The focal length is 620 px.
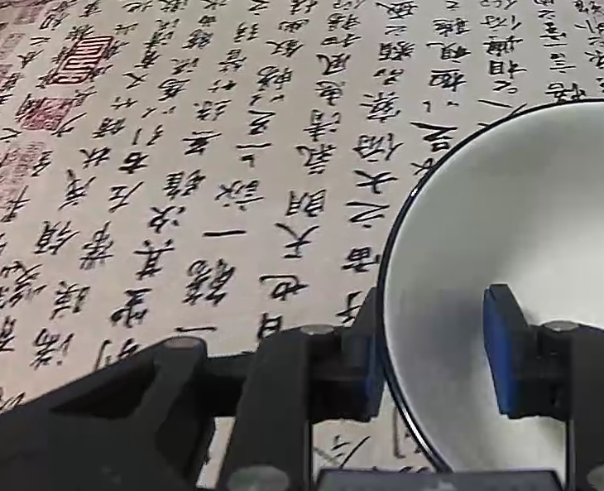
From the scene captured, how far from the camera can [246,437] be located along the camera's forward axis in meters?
0.075

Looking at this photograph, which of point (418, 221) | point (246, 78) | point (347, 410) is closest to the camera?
point (347, 410)

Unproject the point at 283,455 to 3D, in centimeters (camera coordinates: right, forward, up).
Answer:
(-0.3, 7.1, -2.5)

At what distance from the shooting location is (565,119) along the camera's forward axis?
14.4 cm

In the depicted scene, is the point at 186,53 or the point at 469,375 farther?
the point at 186,53

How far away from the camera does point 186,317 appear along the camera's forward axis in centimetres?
27.2

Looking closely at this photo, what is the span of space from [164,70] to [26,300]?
7.16 inches

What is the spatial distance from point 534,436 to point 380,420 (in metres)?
0.095

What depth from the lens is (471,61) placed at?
35.9cm

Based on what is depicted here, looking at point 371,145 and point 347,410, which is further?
point 371,145

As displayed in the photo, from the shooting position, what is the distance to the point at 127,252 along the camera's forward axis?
0.982 ft

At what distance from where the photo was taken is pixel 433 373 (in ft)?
0.430

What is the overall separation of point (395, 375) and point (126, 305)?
193mm

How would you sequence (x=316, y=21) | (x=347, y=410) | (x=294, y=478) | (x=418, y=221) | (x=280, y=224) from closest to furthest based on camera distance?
(x=294, y=478) → (x=347, y=410) → (x=418, y=221) → (x=280, y=224) → (x=316, y=21)

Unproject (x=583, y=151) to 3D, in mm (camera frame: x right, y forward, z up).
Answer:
(73, 147, 23)

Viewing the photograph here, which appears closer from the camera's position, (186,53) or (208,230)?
(208,230)

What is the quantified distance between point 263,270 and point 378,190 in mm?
71

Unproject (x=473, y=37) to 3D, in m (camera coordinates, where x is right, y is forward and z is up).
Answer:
(0.109, 0.374, 0.134)

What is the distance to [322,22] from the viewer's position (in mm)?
406

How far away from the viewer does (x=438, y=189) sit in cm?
13.8

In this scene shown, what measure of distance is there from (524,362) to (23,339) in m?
0.247

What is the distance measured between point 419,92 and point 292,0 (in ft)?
0.467

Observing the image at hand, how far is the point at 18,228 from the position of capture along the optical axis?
12.57 inches
